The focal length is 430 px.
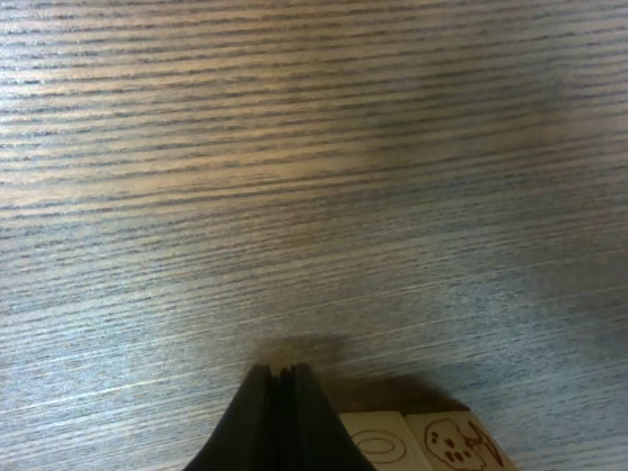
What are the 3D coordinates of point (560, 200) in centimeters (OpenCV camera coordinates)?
(7.8, -1.1, 13.9)

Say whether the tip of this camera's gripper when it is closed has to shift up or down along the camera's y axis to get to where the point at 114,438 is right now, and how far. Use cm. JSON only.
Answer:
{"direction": "down", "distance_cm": 3.3}

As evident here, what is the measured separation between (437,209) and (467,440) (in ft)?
0.27

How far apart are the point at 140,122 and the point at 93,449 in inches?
4.26

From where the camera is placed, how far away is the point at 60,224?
0.11 m

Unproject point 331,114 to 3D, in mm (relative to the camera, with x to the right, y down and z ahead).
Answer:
(4, -32, 114)

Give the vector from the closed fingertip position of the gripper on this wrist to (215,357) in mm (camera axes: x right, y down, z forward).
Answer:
(-24, 5, 37)

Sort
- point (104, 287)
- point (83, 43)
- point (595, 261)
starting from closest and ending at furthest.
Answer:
1. point (83, 43)
2. point (104, 287)
3. point (595, 261)

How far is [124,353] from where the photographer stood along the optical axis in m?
0.12

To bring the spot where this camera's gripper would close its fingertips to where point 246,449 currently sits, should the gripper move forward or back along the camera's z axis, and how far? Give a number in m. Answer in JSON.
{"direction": "back", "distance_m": 0.036}

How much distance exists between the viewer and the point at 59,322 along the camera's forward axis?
0.12 metres

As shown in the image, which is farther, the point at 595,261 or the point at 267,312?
the point at 595,261

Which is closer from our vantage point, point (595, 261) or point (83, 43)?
point (83, 43)

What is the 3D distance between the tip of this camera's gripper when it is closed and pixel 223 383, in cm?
4.9

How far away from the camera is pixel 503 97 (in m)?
0.12

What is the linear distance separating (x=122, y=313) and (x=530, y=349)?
0.465 feet

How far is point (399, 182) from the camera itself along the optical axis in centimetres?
12.5

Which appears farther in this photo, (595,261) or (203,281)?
(595,261)

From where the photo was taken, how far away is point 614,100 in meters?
0.13

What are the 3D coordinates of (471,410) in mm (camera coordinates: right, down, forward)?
(60, 66, 165)

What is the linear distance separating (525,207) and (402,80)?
5.8 cm

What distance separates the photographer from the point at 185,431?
14.0 centimetres

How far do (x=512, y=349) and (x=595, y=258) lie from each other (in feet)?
0.14

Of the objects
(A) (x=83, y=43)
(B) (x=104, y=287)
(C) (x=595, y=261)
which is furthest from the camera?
(C) (x=595, y=261)

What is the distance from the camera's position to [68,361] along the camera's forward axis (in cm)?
12.2

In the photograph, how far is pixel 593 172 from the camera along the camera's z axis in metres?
0.14
